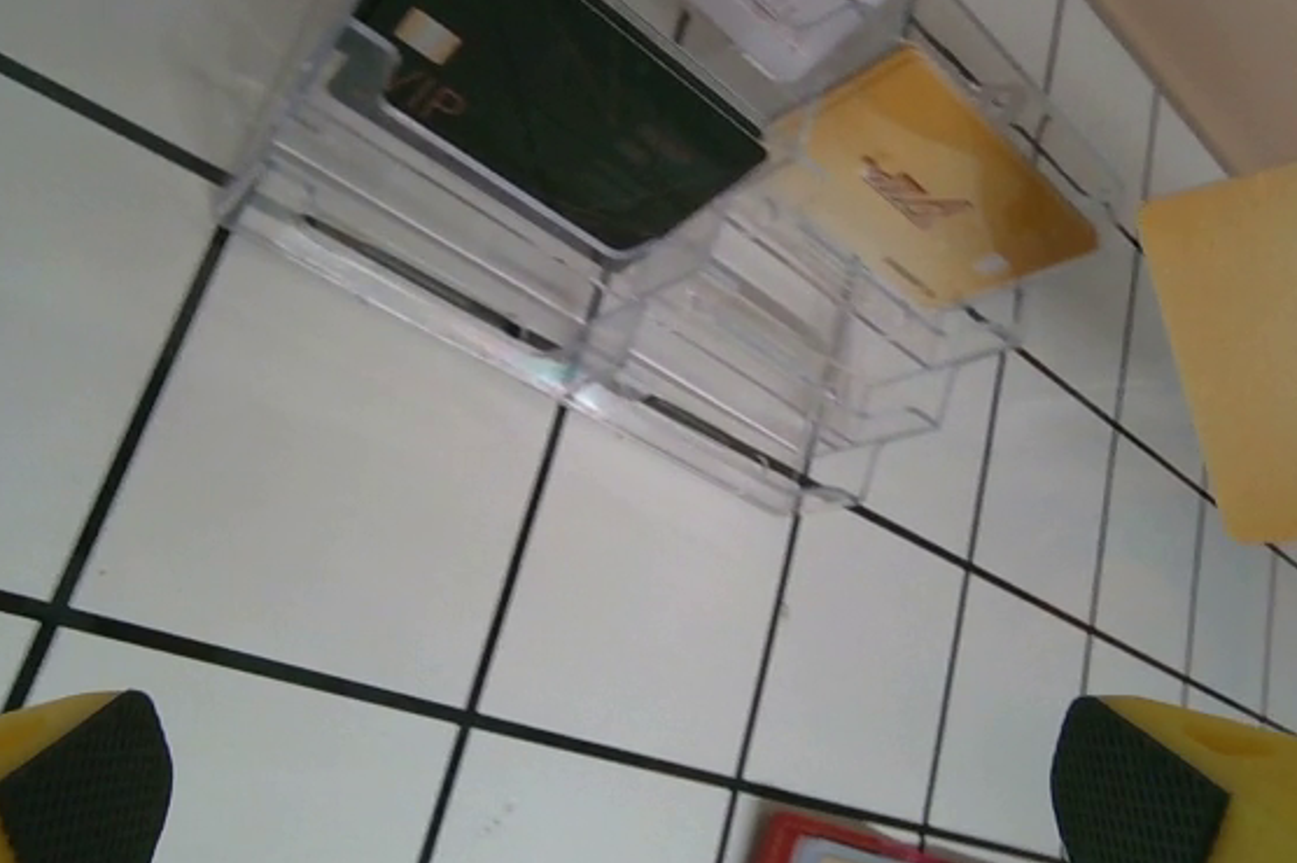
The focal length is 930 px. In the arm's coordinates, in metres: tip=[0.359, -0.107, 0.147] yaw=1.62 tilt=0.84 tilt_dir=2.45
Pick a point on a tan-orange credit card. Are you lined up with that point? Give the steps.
Tan-orange credit card: at (906, 173)
Where the gripper would land if lowered vertically: (229, 617)
Error right in the image ≈ 0.137 m
Error up in the image ≈ 0.109 m
Image right, in the arm's axes = (cos(yaw), sin(yaw)) = (cos(1.62), sin(1.62)) = (-0.049, 0.999)
Image up, in the arm's axes = (-sin(yaw), cos(yaw)) = (-0.999, -0.049)
Move = error right * image right + error up * image up = 0.137 * (-0.049, 0.999) + 0.109 * (-0.999, -0.049) = (-0.116, 0.132) m
Goal = tip + move = (0.359, -0.107) + (-0.116, 0.132) = (0.243, 0.025) m
Distance to move = sqrt((-0.116)^2 + 0.132^2) = 0.176 m
Lined up (within 0.02 m)? 0.176 >= 0.02, so no
